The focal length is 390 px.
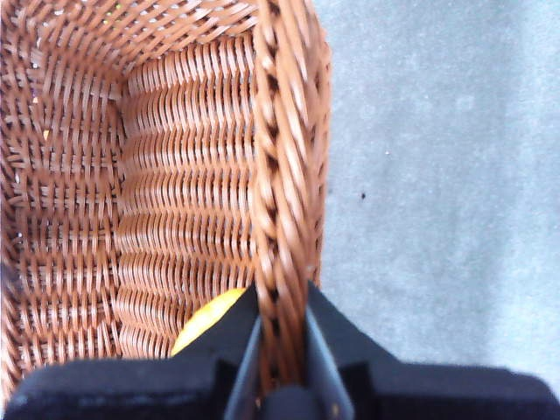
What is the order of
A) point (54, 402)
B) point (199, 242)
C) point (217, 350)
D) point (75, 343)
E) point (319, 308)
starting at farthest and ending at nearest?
1. point (75, 343)
2. point (199, 242)
3. point (319, 308)
4. point (217, 350)
5. point (54, 402)

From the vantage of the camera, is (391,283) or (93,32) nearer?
(93,32)

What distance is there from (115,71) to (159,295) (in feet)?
0.454

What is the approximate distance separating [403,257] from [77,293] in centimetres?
20.0

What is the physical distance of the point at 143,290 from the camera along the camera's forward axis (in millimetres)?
232

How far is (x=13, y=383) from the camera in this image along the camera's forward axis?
8.25 inches

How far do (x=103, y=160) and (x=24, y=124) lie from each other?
1.81 inches

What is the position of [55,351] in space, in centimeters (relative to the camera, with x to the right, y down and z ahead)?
(-13.3, 8.2, 22.7)

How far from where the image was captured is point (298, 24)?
10.7cm

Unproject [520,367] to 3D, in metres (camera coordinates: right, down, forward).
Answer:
(0.126, 0.086, 0.214)

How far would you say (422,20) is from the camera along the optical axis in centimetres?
26.9

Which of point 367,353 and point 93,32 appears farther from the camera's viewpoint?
point 93,32

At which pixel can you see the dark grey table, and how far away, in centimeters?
[437,175], 24.8 centimeters

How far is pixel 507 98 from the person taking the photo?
0.238 meters

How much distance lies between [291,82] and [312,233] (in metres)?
0.044

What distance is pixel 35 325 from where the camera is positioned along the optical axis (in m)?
0.221

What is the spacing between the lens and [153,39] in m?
0.217

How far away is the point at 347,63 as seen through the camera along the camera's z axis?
28.9 centimetres
